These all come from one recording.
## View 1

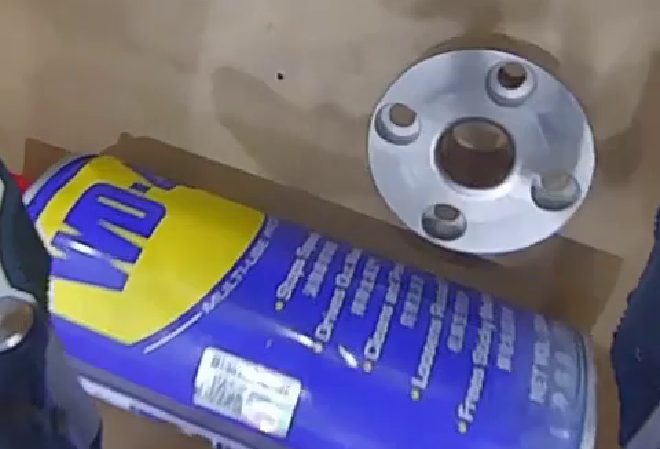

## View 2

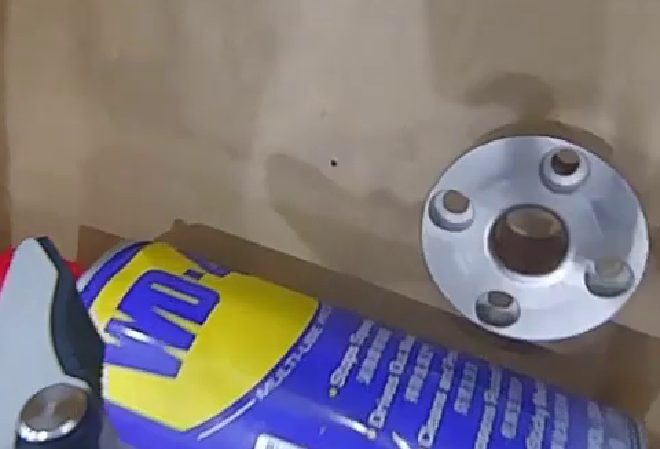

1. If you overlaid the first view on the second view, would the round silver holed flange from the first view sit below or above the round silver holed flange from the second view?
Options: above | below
above
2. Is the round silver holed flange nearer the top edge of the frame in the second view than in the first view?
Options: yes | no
no
